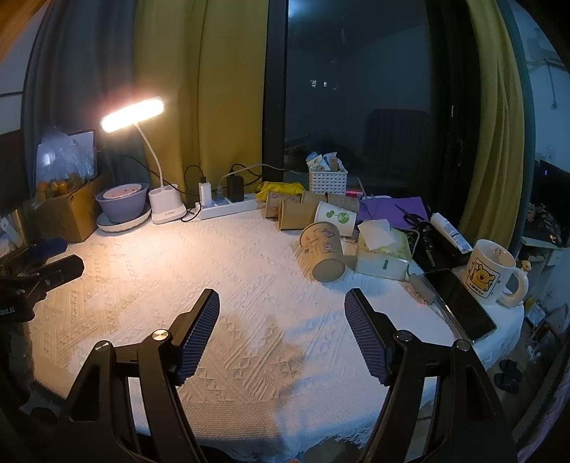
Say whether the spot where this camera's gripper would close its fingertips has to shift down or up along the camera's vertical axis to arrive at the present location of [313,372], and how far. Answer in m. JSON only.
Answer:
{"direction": "down", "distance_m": 0.113}

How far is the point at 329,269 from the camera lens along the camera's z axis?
32.5 centimetres

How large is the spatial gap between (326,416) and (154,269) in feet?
1.17

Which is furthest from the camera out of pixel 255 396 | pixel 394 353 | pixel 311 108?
pixel 311 108

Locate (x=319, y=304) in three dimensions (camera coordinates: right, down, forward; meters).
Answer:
(0.052, 0.100, 0.298)

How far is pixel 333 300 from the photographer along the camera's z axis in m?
0.30

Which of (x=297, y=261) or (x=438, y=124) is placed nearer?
(x=297, y=261)

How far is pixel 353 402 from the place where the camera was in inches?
6.51

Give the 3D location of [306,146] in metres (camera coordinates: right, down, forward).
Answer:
(0.077, -0.282, 0.663)

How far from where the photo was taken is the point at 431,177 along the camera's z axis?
0.88 metres

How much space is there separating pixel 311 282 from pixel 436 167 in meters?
0.95

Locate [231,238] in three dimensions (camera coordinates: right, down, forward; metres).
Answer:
(-0.109, 0.009, 0.465)

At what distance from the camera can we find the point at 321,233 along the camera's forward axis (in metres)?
0.35

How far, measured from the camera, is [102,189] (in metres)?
0.49

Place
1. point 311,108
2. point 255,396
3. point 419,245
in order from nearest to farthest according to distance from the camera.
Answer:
1. point 255,396
2. point 419,245
3. point 311,108

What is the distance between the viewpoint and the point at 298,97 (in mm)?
581

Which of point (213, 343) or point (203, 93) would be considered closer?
point (213, 343)

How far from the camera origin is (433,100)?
0.74 metres

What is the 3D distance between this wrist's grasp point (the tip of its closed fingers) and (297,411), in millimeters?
140

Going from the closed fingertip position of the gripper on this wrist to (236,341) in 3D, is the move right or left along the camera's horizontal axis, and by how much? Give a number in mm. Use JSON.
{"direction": "left", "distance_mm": 56}

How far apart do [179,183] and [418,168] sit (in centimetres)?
101.4

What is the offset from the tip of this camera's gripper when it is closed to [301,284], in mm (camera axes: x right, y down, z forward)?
(29, 42, 208)

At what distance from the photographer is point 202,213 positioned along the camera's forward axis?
0.54 metres

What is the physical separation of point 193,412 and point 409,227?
522mm

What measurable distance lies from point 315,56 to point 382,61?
306 millimetres

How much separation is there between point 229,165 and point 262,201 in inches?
5.48

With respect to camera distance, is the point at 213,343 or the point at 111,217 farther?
the point at 111,217
